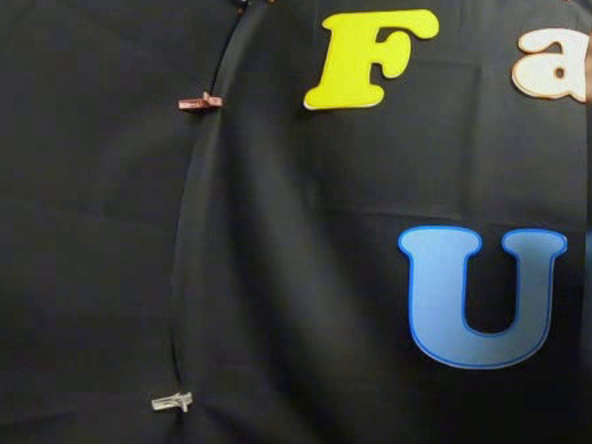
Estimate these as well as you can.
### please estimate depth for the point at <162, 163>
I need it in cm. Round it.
92cm.

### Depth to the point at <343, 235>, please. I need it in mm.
920mm.

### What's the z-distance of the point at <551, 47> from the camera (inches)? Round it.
32in.

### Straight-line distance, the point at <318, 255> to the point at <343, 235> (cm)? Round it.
7cm.

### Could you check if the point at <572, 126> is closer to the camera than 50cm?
No.

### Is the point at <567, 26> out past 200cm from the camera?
No.

